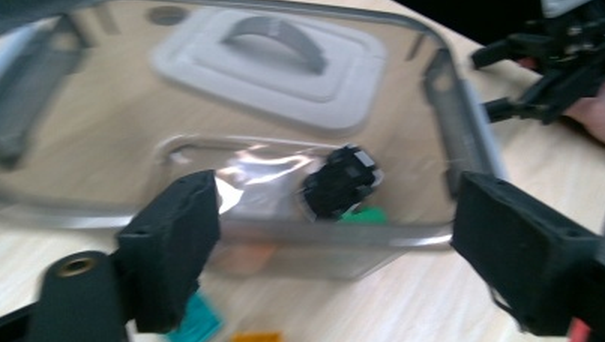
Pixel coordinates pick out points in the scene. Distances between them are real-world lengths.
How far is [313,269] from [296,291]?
2.1cm

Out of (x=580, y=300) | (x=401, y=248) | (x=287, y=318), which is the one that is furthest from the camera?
(x=287, y=318)

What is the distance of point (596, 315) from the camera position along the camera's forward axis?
0.198ft

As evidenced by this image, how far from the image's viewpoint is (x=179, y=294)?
7.3 cm

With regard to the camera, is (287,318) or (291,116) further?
(291,116)

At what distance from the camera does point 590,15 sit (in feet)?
0.889

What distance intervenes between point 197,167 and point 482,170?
0.746 feet

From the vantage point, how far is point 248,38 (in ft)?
1.261

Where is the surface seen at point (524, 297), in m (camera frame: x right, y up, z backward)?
(0.048, -0.028, -0.069)

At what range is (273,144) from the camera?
0.312m

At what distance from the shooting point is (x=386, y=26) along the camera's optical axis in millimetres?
220

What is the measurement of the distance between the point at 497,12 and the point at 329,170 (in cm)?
45.3

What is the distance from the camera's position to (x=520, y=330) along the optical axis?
0.779 ft

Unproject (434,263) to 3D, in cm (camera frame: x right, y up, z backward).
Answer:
(10.7, -7.5, -26.1)

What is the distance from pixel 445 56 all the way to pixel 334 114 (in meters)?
0.140

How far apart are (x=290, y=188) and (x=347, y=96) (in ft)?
0.411

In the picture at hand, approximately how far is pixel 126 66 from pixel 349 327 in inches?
9.87

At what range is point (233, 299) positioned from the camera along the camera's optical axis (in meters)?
0.236

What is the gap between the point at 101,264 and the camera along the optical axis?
65 mm

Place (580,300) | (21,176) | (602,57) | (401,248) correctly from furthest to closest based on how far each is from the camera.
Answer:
(602,57) → (21,176) → (401,248) → (580,300)

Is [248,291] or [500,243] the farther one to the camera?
[248,291]

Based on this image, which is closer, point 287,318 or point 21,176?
point 21,176

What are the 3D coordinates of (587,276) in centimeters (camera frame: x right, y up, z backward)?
(5.6, -2.1, -6.3)
